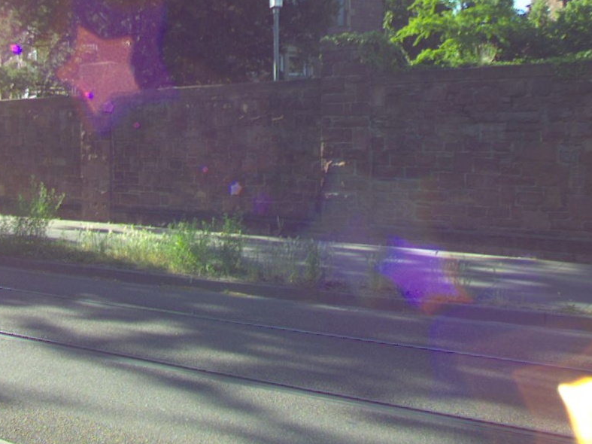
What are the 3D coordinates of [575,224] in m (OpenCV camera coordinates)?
(3.18, -0.01, 9.50)

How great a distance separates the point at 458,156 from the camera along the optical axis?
10.1 m

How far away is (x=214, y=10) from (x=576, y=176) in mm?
13176

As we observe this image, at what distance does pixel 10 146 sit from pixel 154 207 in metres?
3.80

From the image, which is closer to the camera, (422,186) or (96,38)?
(422,186)

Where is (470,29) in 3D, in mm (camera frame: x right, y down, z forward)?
(10027, -10983, 45410)

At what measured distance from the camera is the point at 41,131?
13.7m

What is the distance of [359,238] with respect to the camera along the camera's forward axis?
10.7 m

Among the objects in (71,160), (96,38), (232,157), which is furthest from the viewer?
(96,38)

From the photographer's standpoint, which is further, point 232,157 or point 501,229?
point 232,157

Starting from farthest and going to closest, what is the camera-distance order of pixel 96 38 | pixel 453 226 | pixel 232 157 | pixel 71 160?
pixel 96 38 > pixel 71 160 > pixel 232 157 > pixel 453 226

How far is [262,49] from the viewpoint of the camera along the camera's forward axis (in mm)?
21409

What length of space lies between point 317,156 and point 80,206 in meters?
4.85

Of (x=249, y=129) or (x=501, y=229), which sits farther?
(x=249, y=129)

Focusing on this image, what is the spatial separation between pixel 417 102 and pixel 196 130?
12.0 feet

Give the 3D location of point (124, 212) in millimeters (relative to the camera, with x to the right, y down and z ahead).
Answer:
(-2957, -139, 12774)

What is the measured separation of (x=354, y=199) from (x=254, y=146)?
1822mm

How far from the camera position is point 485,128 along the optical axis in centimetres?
989

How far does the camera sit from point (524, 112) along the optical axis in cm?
966

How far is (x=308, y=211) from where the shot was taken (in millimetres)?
11114

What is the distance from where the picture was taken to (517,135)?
970 centimetres

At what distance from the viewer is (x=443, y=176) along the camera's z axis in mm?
10199

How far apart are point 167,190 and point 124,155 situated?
1130 millimetres
